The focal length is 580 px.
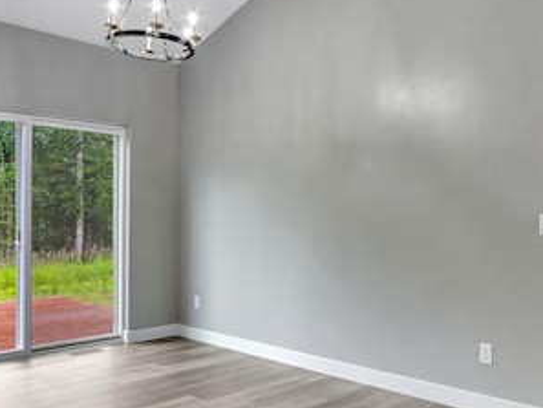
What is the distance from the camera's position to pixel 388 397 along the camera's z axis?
386 centimetres

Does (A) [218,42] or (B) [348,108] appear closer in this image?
(B) [348,108]

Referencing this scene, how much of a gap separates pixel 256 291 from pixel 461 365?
204cm

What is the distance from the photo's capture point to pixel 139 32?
3153mm

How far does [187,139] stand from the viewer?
598cm

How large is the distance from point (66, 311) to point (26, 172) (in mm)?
1302

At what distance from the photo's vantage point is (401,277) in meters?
3.98

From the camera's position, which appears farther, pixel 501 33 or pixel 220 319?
pixel 220 319

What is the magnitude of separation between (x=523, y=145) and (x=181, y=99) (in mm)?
3702

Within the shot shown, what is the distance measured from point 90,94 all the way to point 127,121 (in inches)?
16.3

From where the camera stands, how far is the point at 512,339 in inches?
132

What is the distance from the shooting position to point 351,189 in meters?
4.34

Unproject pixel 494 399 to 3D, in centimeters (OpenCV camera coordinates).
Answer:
(137, 120, 342)

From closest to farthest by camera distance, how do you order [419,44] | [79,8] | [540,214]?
[540,214]
[419,44]
[79,8]

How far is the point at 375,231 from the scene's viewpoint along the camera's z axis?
4156mm

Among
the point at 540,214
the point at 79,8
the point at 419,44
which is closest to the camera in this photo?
the point at 540,214

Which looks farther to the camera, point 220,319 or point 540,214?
point 220,319

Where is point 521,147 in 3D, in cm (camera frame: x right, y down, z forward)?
(148, -33, 331)

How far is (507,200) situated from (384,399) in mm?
1548

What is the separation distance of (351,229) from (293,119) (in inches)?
43.1

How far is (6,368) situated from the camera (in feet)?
15.9

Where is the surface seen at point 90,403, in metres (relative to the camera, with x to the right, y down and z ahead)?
(-1.16, 1.30, 3.90)

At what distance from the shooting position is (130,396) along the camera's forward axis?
4.03 metres
